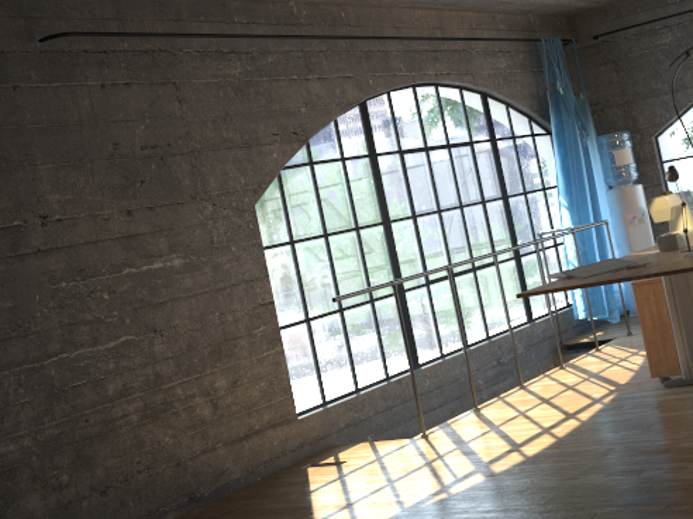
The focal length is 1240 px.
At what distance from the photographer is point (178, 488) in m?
6.01

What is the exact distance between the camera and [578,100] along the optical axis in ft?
31.8

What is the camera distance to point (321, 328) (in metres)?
37.3

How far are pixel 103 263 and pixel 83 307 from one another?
24 cm

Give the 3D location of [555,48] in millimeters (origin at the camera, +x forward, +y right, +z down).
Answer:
(9550, 1633, -1651)

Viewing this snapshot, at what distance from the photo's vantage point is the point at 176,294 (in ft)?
20.3

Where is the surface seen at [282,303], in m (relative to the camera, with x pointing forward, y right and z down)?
(37.15, -1.86, 1.27)

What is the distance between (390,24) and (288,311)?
29728mm

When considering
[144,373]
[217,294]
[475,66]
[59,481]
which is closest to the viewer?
[59,481]

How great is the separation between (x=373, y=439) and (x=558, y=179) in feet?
10.2

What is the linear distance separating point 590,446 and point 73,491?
7.38 ft

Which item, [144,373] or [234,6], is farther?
[234,6]

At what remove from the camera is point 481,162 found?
3856cm

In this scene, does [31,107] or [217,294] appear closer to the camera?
[31,107]

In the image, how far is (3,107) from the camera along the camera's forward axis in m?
5.52

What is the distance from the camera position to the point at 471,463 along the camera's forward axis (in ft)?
18.7

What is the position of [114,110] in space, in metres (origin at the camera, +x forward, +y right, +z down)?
(6.02, -1.10, -0.72)

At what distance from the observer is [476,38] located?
8.59 metres

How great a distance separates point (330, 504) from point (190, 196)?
1767 mm

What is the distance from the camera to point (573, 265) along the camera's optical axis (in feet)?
30.7

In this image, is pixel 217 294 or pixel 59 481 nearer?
pixel 59 481

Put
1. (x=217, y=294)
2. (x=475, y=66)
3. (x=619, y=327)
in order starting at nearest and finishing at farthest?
(x=217, y=294) < (x=475, y=66) < (x=619, y=327)

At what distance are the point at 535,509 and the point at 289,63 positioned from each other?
339cm
